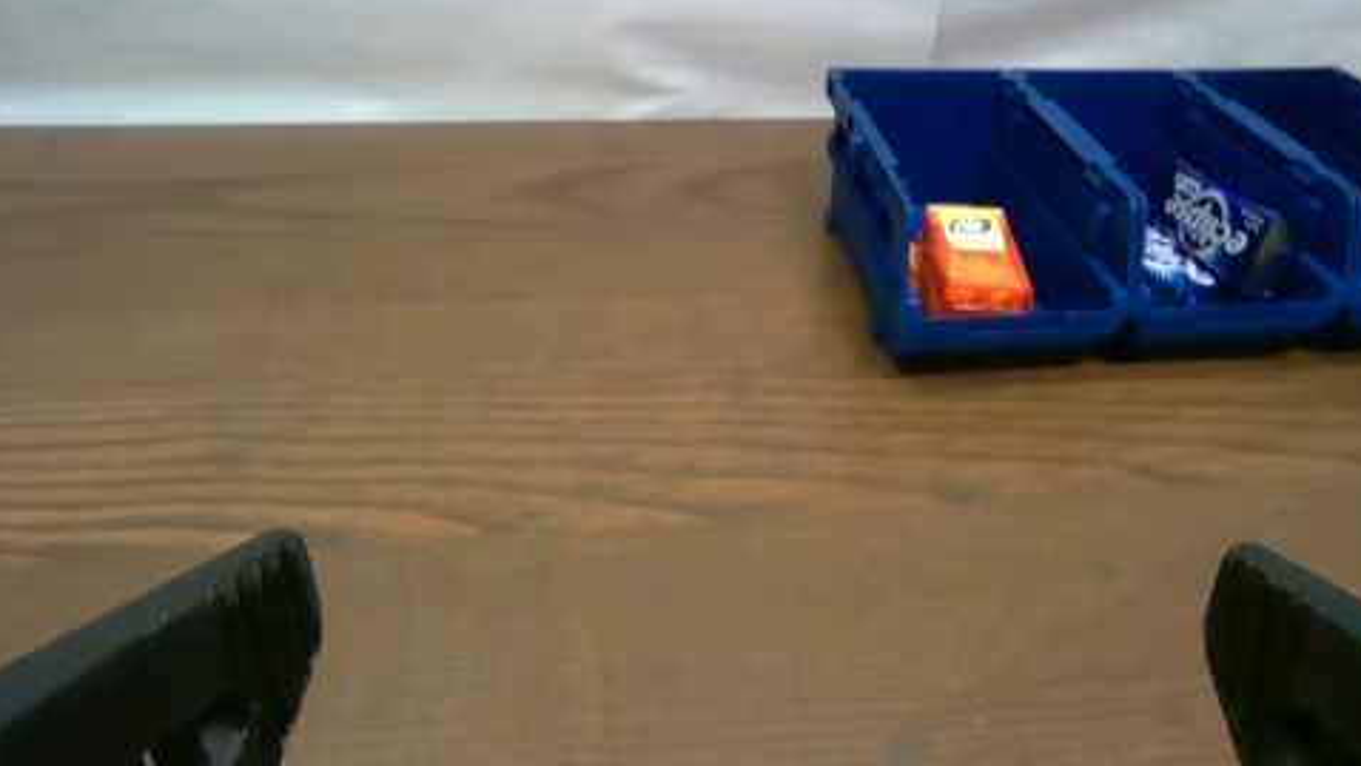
For someone standing behind the camera and looking the same way, is the orange box seen at (969, 271) to their right or left?
Answer: right
To slide the orange box seen at (969, 271) away from the centre of the photo, which side of it should you push on, left or right?
Answer: left
